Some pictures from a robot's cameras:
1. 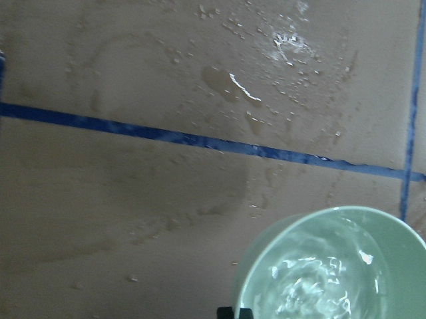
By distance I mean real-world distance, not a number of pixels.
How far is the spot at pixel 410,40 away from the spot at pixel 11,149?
It's about 40 cm.
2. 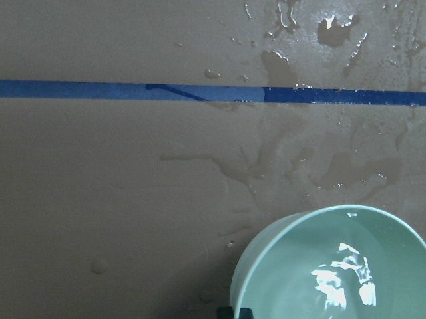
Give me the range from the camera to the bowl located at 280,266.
About 20 cm from the camera.
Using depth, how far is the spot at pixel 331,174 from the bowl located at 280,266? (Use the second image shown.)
Looks like 7 cm.
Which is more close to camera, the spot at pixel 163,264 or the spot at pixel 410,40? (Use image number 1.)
Closer: the spot at pixel 163,264
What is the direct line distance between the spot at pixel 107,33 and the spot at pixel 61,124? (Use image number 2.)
I'd say 6 cm.
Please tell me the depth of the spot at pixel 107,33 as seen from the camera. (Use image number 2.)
18 cm from the camera.
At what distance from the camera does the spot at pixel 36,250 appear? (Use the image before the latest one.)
25 cm, roughly.
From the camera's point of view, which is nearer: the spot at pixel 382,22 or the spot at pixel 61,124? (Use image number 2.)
The spot at pixel 61,124 is closer.
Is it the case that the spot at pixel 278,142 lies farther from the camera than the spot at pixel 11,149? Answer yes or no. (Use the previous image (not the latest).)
Yes.
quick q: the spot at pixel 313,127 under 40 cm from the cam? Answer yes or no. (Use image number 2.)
Yes.
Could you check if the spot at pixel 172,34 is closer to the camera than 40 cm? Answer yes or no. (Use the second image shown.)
Yes.
